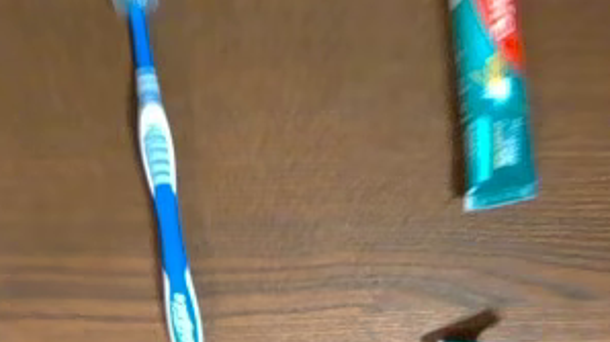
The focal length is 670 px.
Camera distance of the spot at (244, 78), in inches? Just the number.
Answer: 11.4
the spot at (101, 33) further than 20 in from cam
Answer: no
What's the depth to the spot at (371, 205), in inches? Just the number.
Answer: 11.8
